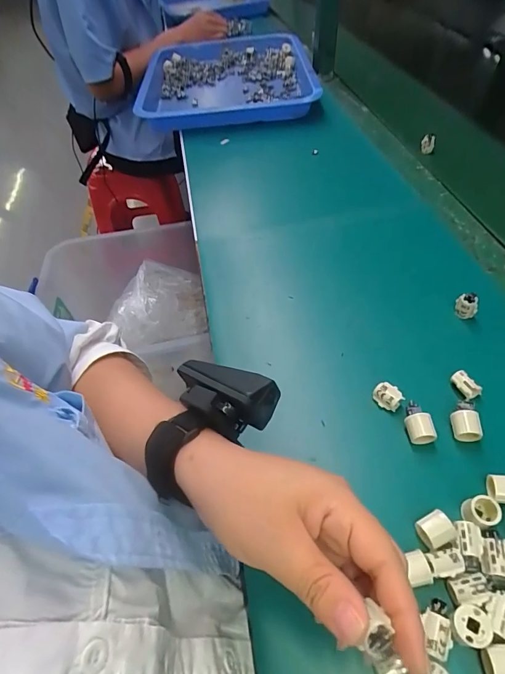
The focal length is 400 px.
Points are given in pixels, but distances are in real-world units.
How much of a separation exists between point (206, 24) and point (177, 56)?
19.9 centimetres

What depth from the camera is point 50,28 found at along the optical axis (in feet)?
3.04

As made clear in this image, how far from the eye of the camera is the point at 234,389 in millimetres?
249

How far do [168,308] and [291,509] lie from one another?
0.91m

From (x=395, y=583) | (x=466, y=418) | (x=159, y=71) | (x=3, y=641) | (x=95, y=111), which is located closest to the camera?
(x=3, y=641)

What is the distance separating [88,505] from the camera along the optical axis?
7.36 inches

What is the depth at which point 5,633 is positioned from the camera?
0.480ft

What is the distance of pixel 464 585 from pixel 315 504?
134 millimetres

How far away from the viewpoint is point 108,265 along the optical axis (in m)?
1.57

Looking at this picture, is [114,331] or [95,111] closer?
[114,331]

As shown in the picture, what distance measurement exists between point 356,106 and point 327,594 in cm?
79.1

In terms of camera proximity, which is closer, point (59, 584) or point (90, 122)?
point (59, 584)

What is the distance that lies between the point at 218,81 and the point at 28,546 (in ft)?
3.00

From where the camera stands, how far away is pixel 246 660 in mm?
273

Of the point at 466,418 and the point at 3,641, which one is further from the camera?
the point at 466,418

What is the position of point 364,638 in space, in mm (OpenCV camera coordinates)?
(47, 127, 167)

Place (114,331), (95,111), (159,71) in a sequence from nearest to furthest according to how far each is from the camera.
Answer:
(114,331), (159,71), (95,111)

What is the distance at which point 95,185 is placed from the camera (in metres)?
1.31

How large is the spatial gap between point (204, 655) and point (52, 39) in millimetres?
1241

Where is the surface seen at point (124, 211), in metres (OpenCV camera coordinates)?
(-0.559, -0.551, 1.740)

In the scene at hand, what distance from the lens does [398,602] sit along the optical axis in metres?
0.17

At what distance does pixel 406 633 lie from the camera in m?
0.17

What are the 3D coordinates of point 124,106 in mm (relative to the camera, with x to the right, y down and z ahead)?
(-348, -626, 1079)
